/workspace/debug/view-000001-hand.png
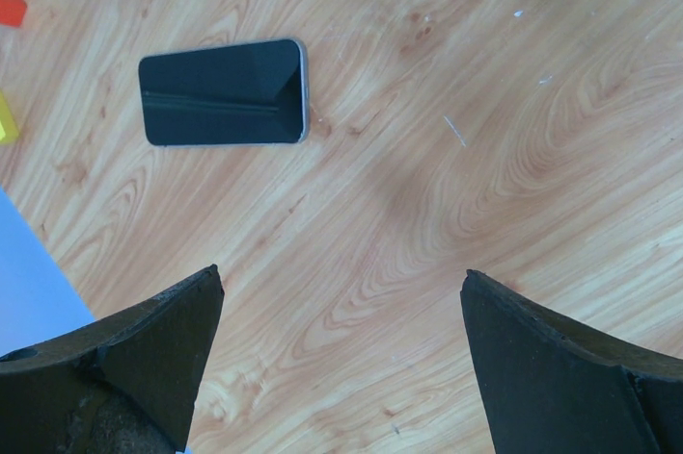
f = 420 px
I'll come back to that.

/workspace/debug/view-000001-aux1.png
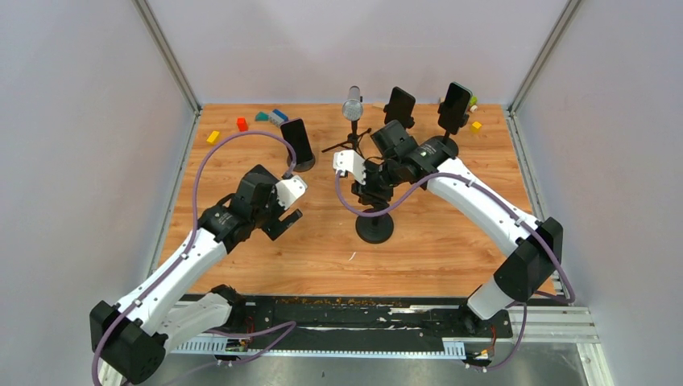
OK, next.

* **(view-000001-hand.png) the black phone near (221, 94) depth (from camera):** 304 millimeters
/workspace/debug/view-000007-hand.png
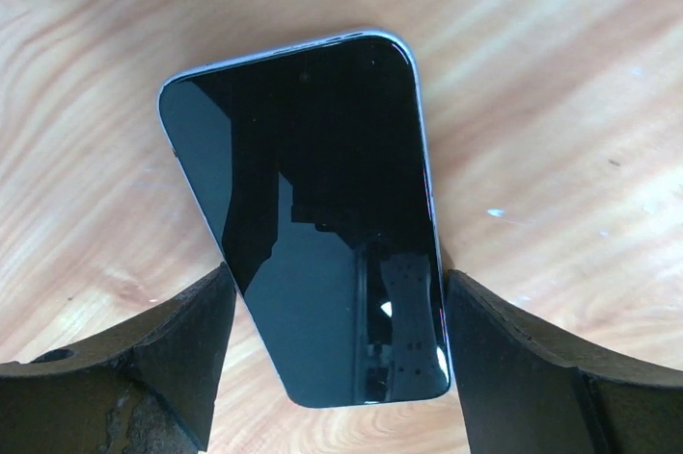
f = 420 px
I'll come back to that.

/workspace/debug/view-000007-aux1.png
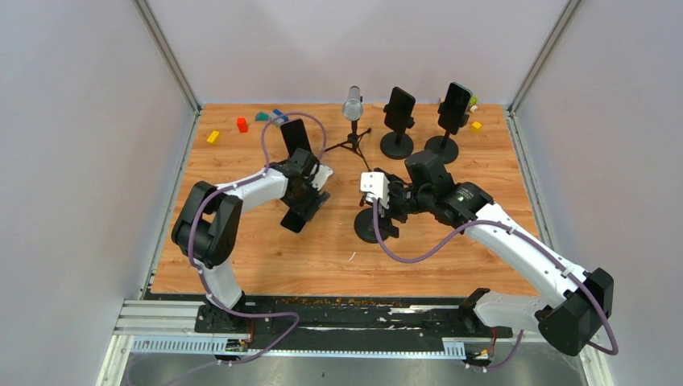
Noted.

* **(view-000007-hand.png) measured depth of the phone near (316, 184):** 124 millimeters
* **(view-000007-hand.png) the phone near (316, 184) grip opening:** 71 millimeters
